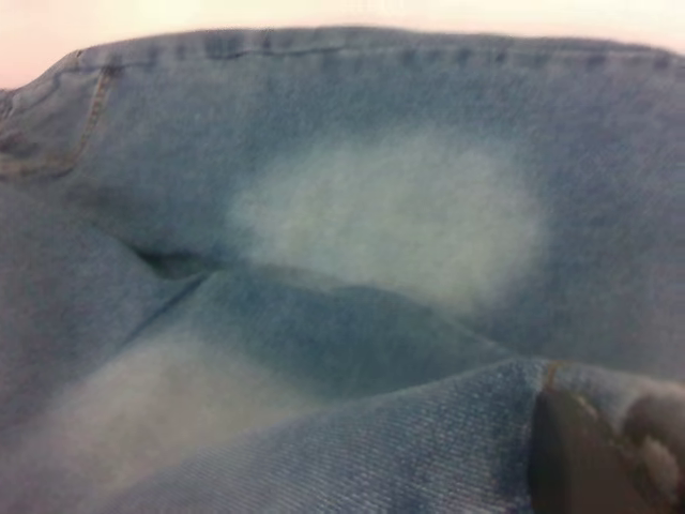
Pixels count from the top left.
Pick the nearer of the spot at pixel (330, 18) and the spot at pixel (653, 26). Answer in a sentence.
In the comparison between the spot at pixel (330, 18) and the spot at pixel (653, 26), the closer to the camera is the spot at pixel (653, 26).
Pick the nearer of the spot at pixel (268, 55) and the spot at pixel (672, 36). Answer in a sentence.
In the comparison between the spot at pixel (268, 55) and the spot at pixel (672, 36), the closer to the camera is the spot at pixel (672, 36).
Pick the nearer of the spot at pixel (383, 24) and the spot at pixel (26, 47). Answer in a sentence.
In the comparison between the spot at pixel (383, 24) and the spot at pixel (26, 47), the closer to the camera is the spot at pixel (383, 24).
Are the camera and the spot at pixel (354, 42) separated by more than 60 centimetres?
No
